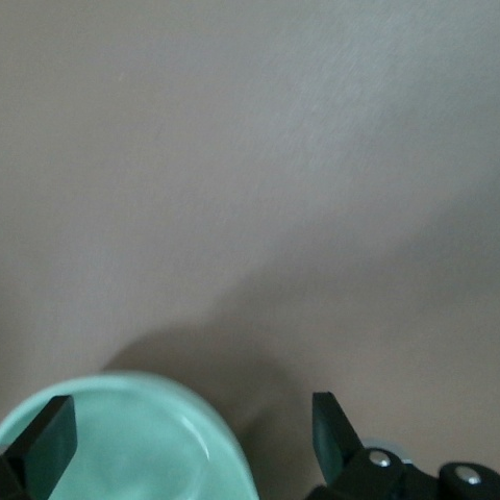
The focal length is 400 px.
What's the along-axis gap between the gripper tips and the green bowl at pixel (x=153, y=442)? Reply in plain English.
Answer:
4.3 cm or so.
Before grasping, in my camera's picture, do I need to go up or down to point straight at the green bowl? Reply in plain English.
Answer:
The gripper should go down.
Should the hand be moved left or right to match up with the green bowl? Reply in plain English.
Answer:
The green bowl? left.
